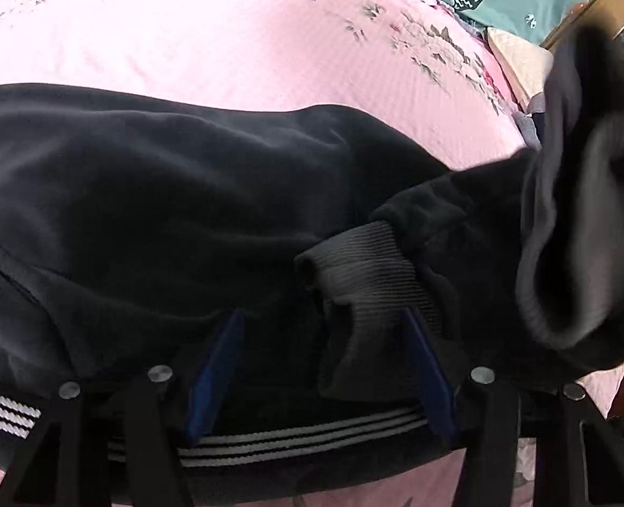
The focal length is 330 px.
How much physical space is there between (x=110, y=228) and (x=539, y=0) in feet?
3.301

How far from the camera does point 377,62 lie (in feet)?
0.986

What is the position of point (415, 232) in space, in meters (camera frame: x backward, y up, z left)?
(-0.125, 0.008, -0.041)

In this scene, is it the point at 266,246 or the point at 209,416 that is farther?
the point at 266,246

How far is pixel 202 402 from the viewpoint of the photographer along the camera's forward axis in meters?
0.072

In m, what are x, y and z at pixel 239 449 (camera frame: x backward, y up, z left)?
(-0.095, -0.066, 0.025)

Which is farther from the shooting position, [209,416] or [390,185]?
[390,185]

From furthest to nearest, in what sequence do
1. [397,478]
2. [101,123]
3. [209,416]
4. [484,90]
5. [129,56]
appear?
1. [484,90]
2. [129,56]
3. [397,478]
4. [101,123]
5. [209,416]

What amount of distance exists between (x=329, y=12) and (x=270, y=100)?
0.665 ft

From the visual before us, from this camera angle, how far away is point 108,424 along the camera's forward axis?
6.2 cm

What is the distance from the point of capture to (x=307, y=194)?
149 millimetres

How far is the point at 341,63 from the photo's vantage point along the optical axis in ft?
0.884

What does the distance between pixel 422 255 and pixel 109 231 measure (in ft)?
0.394

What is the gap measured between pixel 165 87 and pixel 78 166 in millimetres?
108

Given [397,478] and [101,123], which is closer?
[101,123]

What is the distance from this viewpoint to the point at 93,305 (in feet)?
0.313

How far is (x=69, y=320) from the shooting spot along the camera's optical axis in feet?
0.292

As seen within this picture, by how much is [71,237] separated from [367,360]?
11.8 cm

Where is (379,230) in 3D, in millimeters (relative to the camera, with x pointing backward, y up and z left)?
(-128, 9, -27)

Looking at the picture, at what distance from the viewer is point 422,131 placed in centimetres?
27.9

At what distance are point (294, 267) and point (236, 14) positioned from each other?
25.2cm

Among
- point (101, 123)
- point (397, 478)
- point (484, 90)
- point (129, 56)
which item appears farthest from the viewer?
point (484, 90)

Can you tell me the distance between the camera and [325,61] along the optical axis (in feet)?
0.851
